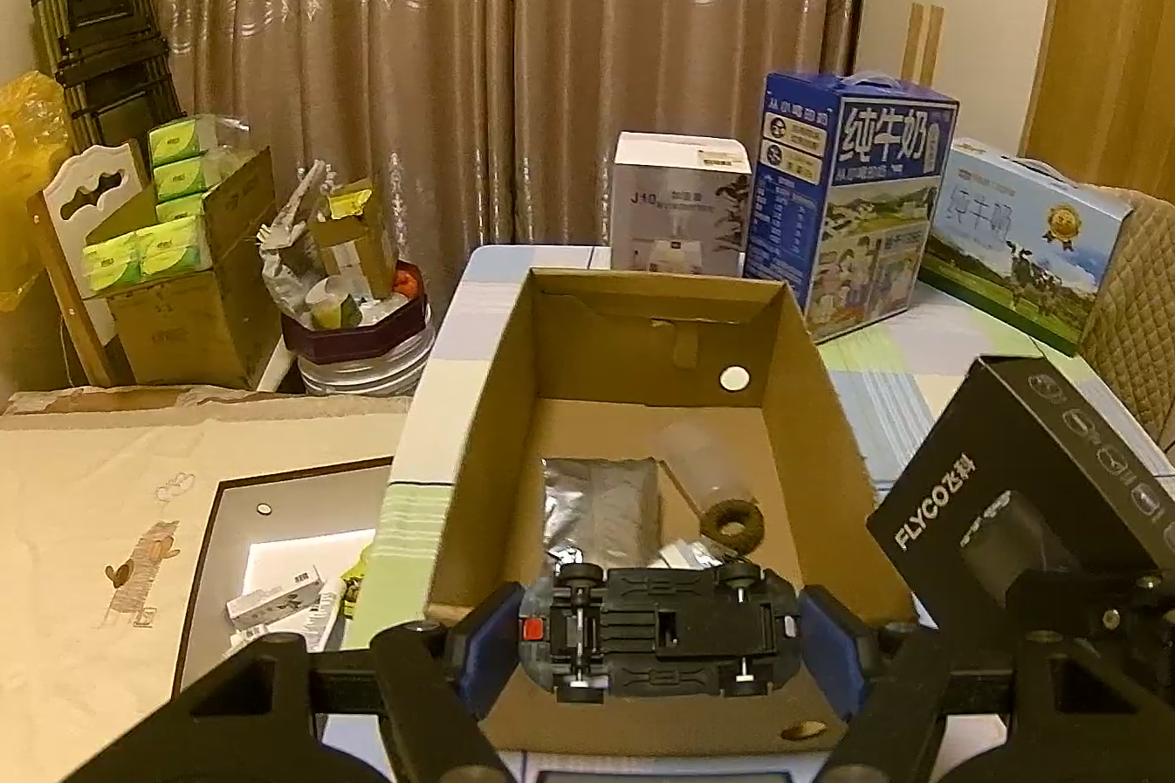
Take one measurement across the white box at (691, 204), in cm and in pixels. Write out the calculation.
Physical size ≈ 13.5 cm
Endpoints: (611, 199), (748, 208)
Apparent size = √((748 - 611)² + (208 - 199)²) = 137 px
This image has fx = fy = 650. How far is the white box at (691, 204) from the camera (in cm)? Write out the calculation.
Depth = focal length × physical size / apparent size = 650 × 13.5 / 137 = 64.1 cm
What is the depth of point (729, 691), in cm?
13.7
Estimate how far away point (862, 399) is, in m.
0.63
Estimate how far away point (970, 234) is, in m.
0.77
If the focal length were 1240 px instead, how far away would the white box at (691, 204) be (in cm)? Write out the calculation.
Depth = focal length × physical size / apparent size = 1240 × 13.5 / 137 = 122.2 cm
